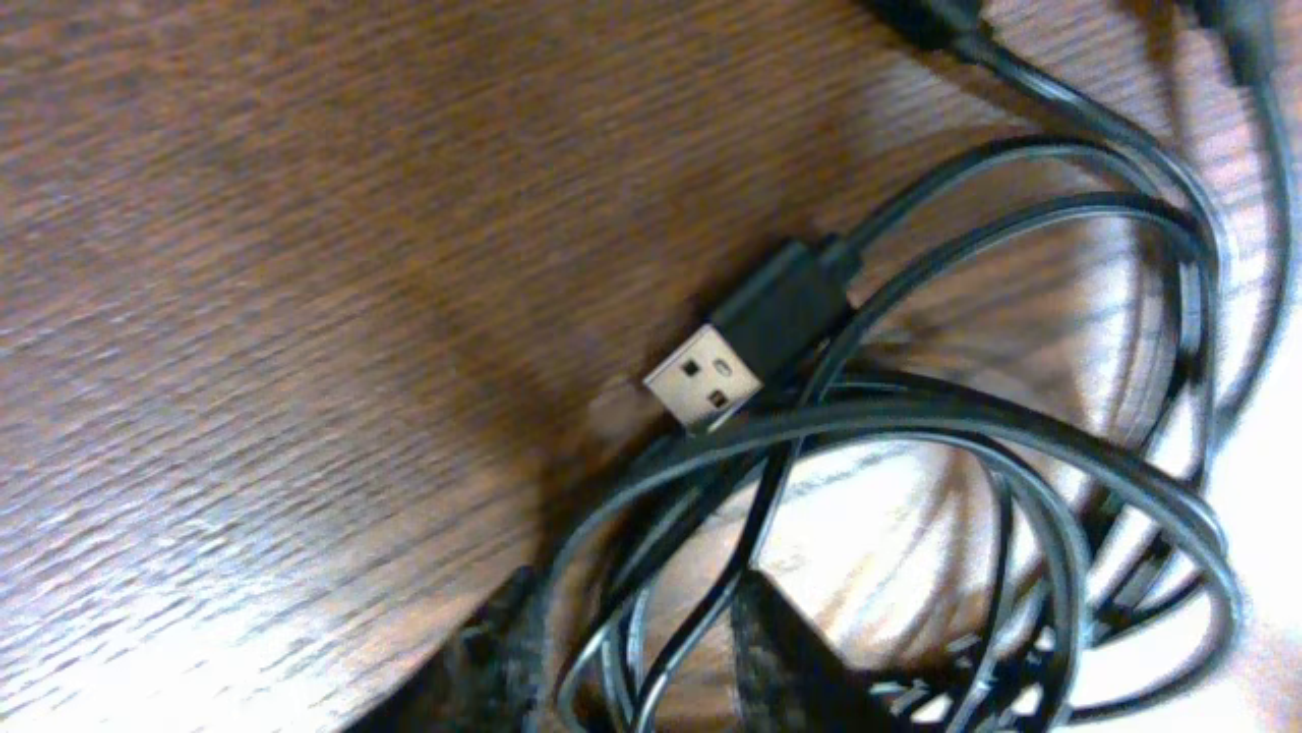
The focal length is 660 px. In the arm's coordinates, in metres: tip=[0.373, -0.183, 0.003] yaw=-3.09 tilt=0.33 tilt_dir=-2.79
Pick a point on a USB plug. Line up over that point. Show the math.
USB plug: pixel (784, 312)
Spot straight below the gripper: (627, 562)
Error right in the picture ≈ 0.024 m
Error up in the picture ≈ 0.038 m
Picture right, in the arm's axes = (cos(yaw), sin(yaw)) = (cos(-3.09), sin(-3.09)) = (-0.999, -0.052)
Picture up, in the arm's axes = (-sin(yaw), cos(yaw)) = (0.052, -0.999)
Move = error right × picture right + error up × picture up = 0.024 × (-0.999, -0.052) + 0.038 × (0.052, -0.999) = (-0.022, -0.039) m
New position = tip + move = (0.373, -0.183) + (-0.022, -0.039) = (0.351, -0.222) m
Distance to move = √((-0.022)² + (-0.039)²) = 0.045 m
Lined up before the move (within 0.02 m)? 0.045 ≥ 0.02, so no
